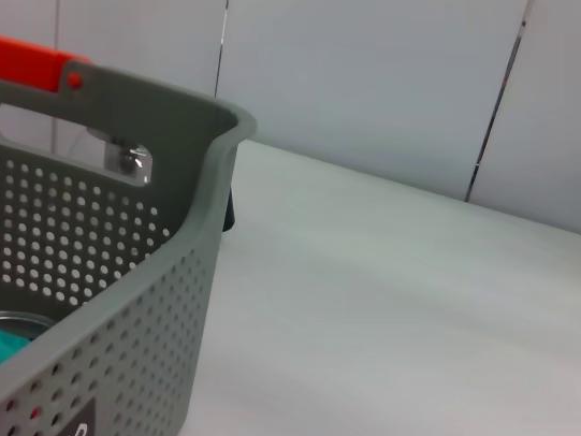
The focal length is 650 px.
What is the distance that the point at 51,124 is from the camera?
0.607 metres

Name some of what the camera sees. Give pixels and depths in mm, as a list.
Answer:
- teal-blue block (2, 344): 368 mm

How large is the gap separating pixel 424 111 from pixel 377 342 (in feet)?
1.453

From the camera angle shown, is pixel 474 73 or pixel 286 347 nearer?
pixel 286 347

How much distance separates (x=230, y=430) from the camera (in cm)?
39.8

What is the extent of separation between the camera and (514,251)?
747 millimetres

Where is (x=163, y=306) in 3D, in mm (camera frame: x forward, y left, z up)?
(287, 55, -39)

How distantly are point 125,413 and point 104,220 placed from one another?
0.158 m

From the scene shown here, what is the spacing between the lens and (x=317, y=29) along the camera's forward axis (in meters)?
0.886

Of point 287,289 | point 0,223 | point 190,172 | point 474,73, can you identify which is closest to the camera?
point 190,172

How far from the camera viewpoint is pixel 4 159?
41.2cm

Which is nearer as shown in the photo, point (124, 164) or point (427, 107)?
point (124, 164)

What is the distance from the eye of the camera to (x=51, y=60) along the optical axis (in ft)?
1.264

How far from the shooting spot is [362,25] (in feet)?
2.838

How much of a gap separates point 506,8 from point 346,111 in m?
0.239

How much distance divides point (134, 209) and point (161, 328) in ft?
0.403

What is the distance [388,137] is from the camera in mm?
901

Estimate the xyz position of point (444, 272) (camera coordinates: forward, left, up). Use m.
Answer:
(0.660, -0.155, -0.055)
